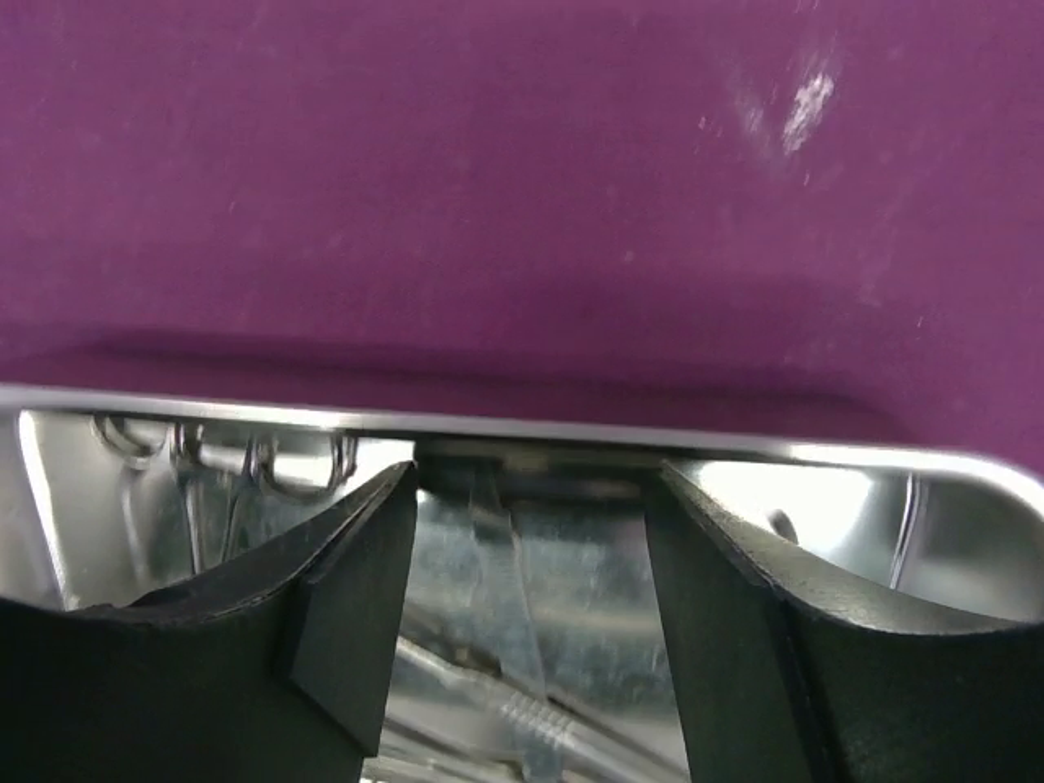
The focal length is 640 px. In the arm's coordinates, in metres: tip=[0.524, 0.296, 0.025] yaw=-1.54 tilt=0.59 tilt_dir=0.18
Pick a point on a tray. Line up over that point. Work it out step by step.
Tray: at (245, 411)
Going straight down, the gripper lands at: (531, 469)
Error right in the image ≈ -0.064 m
Error up in the image ≈ 0.016 m
Image right, in the arm's axes = (cos(yaw), sin(yaw)) = (cos(-1.54), sin(-1.54)) = (0.031, -1.000)
Image up, in the arm's axes = (-sin(yaw), cos(yaw)) = (1.000, 0.031)
Move = error right × image right + error up × image up = -0.064 × (0.031, -1.000) + 0.016 × (1.000, 0.031) = (0.014, 0.064) m
Target = tip + move = (0.524, 0.296) + (0.014, 0.064) = (0.538, 0.360) m
Distance to move = √(0.014² + 0.064²) = 0.066 m
Lined up before moving (within 0.02 m)? 0.066 ≥ 0.02, so no
